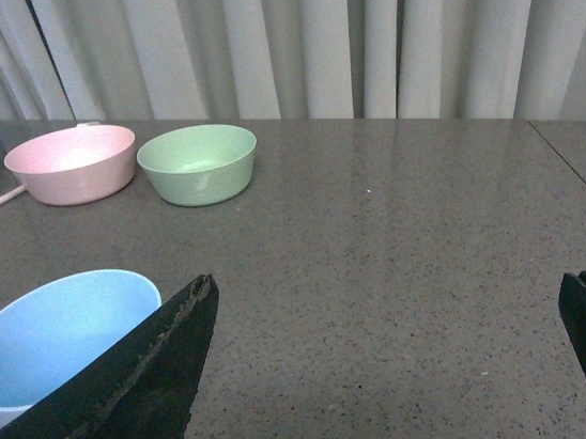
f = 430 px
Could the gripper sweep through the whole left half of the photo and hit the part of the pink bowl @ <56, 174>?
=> Yes
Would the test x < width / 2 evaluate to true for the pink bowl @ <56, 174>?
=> Yes
